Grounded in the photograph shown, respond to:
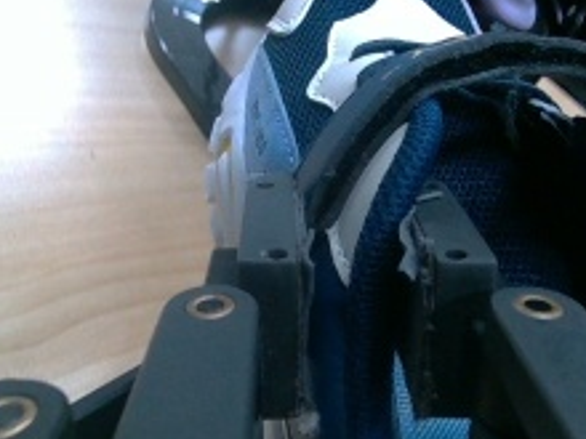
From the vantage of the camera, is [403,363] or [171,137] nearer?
[403,363]

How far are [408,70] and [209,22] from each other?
0.379 m

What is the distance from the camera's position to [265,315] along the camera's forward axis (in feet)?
0.275

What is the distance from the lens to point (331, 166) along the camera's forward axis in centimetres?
9.4

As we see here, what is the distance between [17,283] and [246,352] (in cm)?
18.9

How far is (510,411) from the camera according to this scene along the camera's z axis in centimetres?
7.2

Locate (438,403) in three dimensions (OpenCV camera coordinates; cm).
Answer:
(2.1, 2.7, 8.4)

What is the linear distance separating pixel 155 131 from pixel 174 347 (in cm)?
27.6

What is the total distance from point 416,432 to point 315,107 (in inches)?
3.11

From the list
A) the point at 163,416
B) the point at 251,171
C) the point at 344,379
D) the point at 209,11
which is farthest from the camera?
the point at 209,11

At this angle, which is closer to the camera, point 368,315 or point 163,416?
point 163,416

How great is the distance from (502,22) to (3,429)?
0.381 metres

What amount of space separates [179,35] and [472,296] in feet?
1.163

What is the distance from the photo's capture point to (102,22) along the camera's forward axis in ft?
1.275

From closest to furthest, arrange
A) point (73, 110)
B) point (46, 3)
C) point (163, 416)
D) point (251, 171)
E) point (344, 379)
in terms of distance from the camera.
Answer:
1. point (163, 416)
2. point (344, 379)
3. point (251, 171)
4. point (73, 110)
5. point (46, 3)

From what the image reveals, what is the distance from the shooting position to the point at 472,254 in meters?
0.081

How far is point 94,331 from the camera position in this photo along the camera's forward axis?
226mm

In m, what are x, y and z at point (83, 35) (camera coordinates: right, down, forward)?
(-0.131, -0.115, 0.367)

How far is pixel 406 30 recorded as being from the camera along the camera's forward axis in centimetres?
16.7

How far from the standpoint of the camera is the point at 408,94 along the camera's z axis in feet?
0.316

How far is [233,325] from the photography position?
73 millimetres

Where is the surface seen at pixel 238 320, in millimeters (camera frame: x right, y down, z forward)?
(-7, 13, 74)

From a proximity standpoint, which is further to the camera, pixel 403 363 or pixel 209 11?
pixel 209 11
